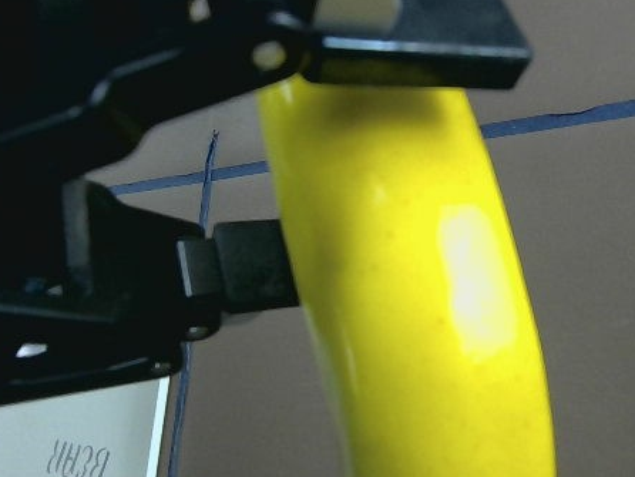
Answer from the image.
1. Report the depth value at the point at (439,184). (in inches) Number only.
4.5
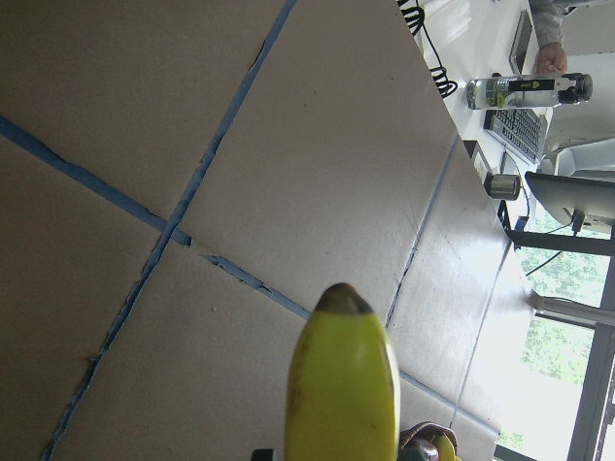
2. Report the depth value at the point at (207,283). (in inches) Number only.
15.8
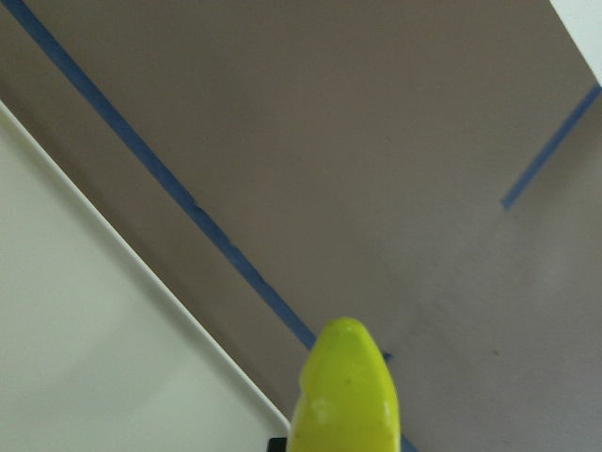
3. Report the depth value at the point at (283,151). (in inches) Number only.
12.1
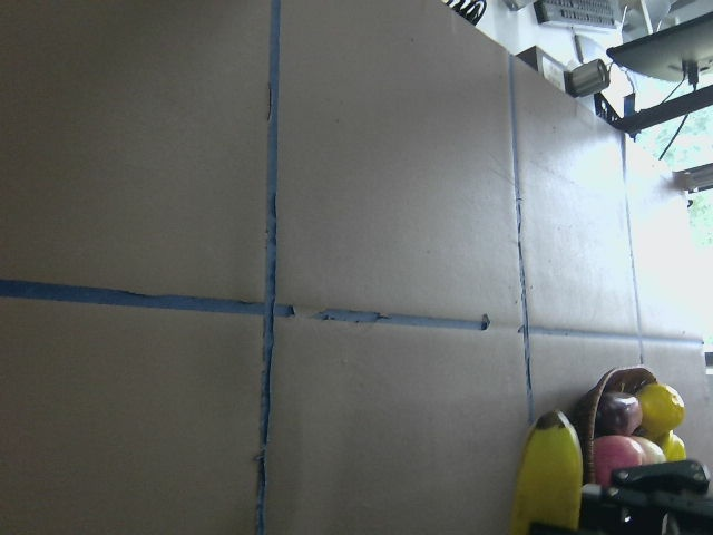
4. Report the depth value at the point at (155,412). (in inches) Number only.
13.5
